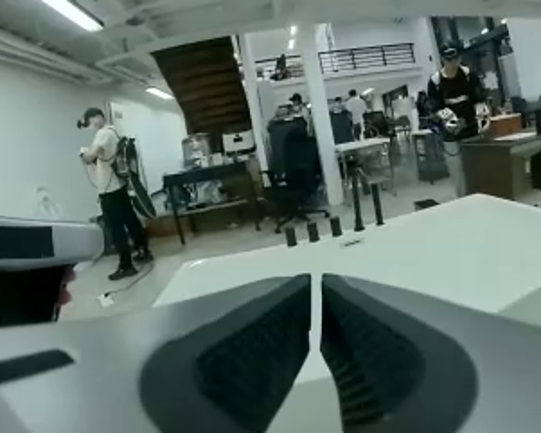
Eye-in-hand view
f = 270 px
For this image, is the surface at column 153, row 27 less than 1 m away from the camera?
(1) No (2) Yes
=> 1
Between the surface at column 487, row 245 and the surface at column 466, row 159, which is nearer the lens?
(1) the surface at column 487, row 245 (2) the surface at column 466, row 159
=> 1
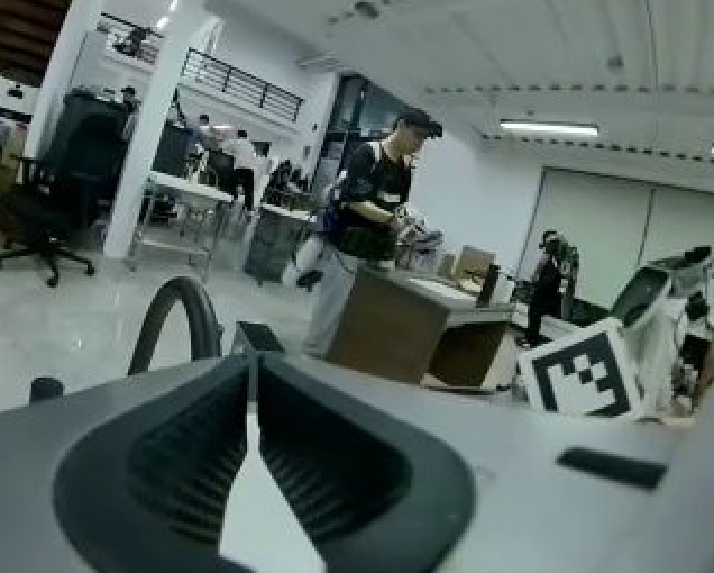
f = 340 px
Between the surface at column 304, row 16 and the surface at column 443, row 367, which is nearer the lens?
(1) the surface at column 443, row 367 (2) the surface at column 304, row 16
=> 1
